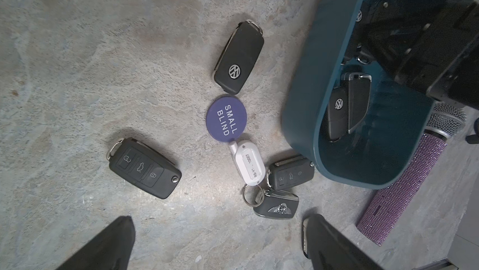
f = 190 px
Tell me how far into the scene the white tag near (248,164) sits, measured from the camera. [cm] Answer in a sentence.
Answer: By my estimate, the white tag near (248,164) is 21.3 cm from the camera.
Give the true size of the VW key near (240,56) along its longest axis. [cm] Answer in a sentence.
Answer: Measured end to end, the VW key near (240,56) is approximately 6.8 cm.
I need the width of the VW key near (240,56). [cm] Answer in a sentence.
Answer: Edge to edge, the VW key near (240,56) spans 3.4 cm.
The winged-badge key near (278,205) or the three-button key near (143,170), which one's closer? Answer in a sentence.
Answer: When the three-button key near (143,170) and the winged-badge key near (278,205) are compared by distance to the camera, the closer is the three-button key.
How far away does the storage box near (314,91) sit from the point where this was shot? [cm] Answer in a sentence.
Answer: Looking through the camera, the storage box near (314,91) is about 18.2 cm away.
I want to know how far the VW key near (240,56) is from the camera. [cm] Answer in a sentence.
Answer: The camera is separated from the VW key near (240,56) by 18.2 cm.
